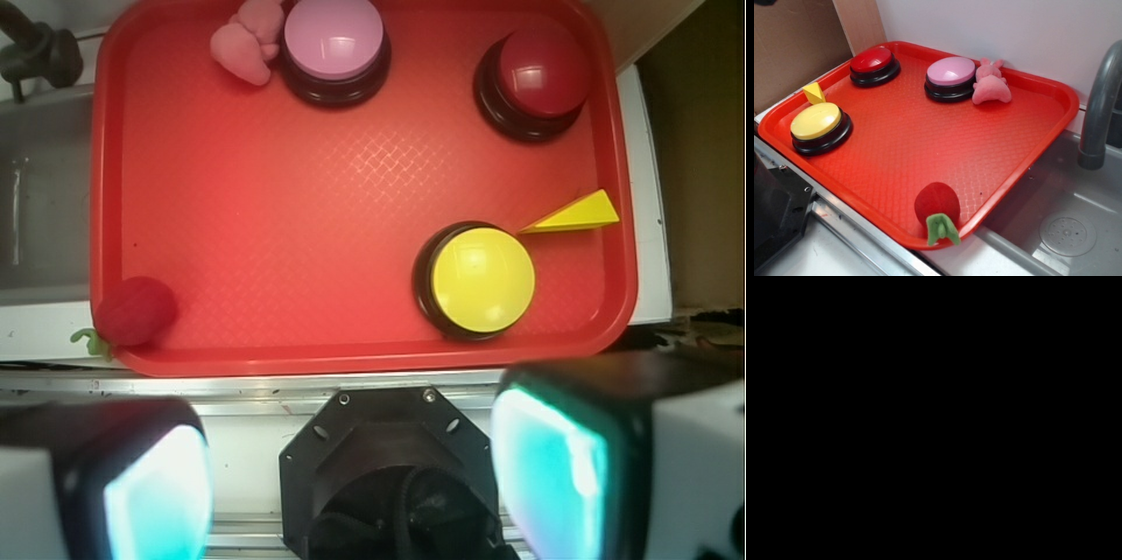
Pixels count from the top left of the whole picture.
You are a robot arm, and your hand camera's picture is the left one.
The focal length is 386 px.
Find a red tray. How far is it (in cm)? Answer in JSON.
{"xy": [269, 233], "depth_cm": 29.2}
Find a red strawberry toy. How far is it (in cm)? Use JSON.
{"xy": [135, 310], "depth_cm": 26.1}
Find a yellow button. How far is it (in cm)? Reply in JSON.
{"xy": [480, 279], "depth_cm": 26.0}
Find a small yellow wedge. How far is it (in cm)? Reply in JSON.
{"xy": [574, 213], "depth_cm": 26.5}
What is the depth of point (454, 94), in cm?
30.0
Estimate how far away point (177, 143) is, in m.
0.29
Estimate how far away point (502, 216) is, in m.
0.30
